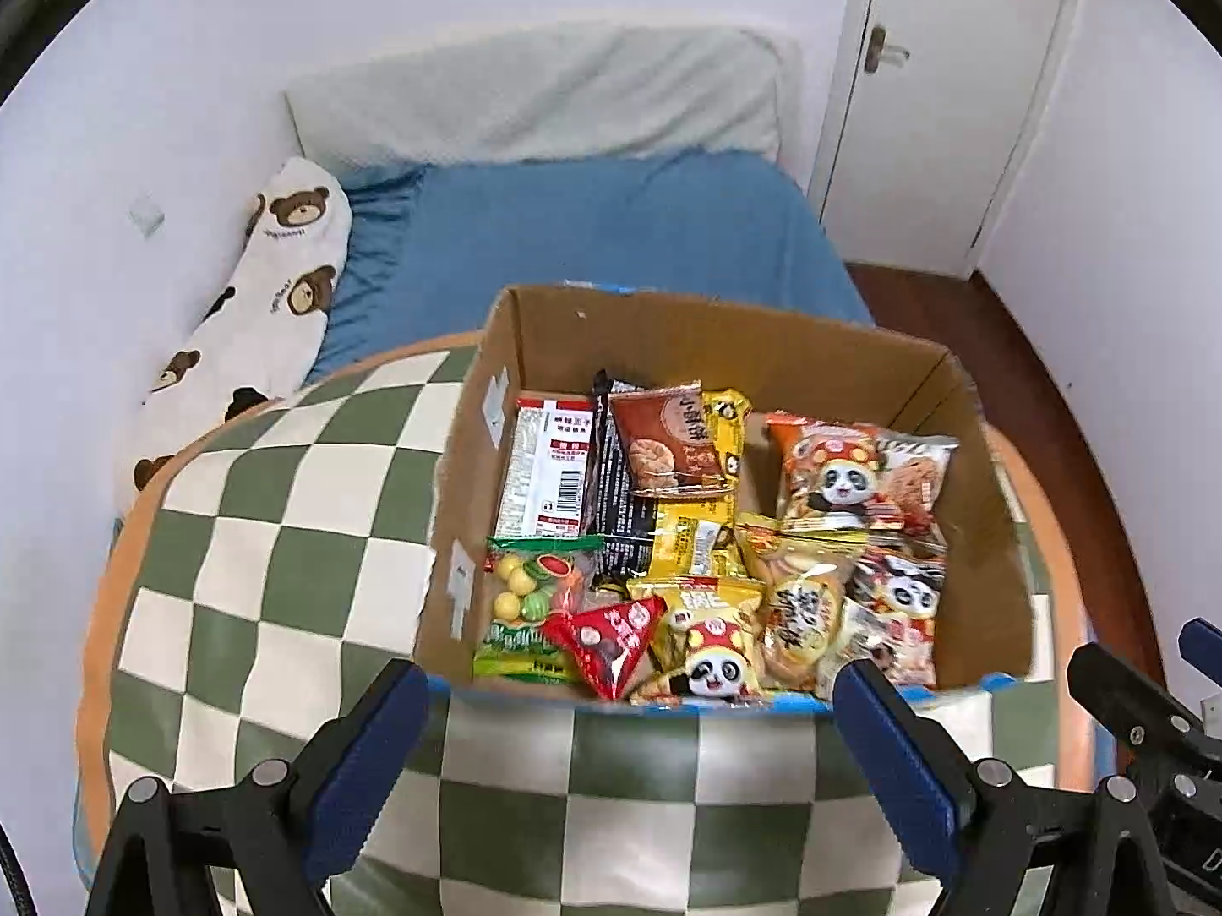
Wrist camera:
Suppose the orange panda packet at pixel <837, 469> and a cup placed at the exact middle of the image trade positions. Which way does the cup travel, right or left? -> right
For the quickest grab of the green-and-cream checked cushion at pixel <287, 549>, should the gripper parked at the right or left edge of the picture be used? -> left
Turn the image a quarter turn counterclockwise. Which of the yellow panda packet at pixel <711, 643> or the orange panda packet at pixel <837, 469> would then be further right? -> the yellow panda packet
If objects in the photo were listed from top to bottom, which of the orange panda packet at pixel <837, 469> or the yellow panda packet at pixel <711, 643> would come later? -> the yellow panda packet
Packing a shelf left to right in the order shown in the photo, does the orange panda packet at pixel <837, 469> go in before or after the red triangular packet at pixel <613, 638>? -> after
